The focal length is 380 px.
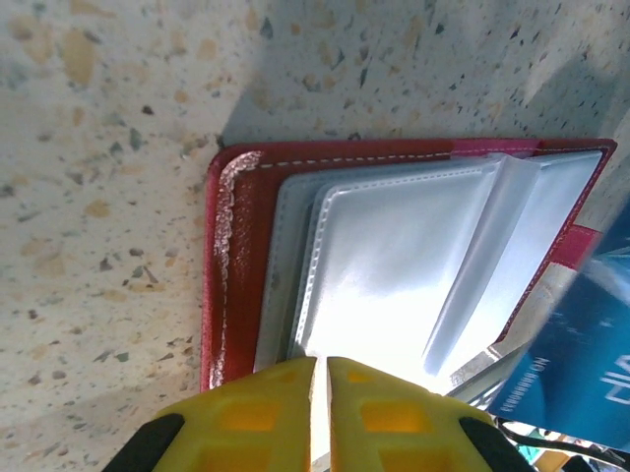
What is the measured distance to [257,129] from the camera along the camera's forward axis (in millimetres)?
62

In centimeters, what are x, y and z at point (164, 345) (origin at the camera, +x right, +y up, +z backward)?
(-2.9, -2.2, -7.5)

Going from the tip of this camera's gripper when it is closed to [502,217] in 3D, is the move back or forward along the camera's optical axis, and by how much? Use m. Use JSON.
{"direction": "forward", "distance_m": 0.019}

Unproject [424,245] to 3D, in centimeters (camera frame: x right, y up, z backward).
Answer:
(2.7, -0.2, -9.6)

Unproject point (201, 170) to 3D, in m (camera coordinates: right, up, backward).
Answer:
(-0.018, 0.010, -0.060)

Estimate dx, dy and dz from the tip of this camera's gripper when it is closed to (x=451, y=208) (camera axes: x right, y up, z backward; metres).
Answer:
(0.032, 0.041, -0.002)

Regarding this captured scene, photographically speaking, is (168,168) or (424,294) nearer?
(168,168)

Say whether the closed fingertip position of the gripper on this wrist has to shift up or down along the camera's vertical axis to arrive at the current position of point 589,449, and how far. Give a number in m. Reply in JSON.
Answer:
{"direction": "down", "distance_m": 0.147}

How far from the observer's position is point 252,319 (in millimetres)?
77

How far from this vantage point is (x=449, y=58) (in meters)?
0.078

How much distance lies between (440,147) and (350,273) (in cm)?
3.5

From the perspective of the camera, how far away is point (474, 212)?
0.103 meters

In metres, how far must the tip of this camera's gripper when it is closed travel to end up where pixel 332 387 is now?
0.021

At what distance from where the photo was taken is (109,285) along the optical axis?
61 mm

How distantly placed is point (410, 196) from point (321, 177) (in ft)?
0.078

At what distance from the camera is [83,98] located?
4.6cm

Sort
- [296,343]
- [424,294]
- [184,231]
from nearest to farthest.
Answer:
[184,231], [296,343], [424,294]

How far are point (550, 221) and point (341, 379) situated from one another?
0.359 ft

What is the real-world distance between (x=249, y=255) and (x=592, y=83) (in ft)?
0.403

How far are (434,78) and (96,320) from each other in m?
0.078

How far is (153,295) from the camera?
0.067 metres

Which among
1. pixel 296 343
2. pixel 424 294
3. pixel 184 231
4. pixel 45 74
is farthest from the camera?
pixel 424 294

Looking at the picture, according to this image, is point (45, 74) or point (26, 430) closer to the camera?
point (45, 74)

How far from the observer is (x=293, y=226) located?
2.78 inches

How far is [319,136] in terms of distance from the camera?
69mm

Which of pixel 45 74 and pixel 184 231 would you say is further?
pixel 184 231

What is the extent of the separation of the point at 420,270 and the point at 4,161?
0.290 ft
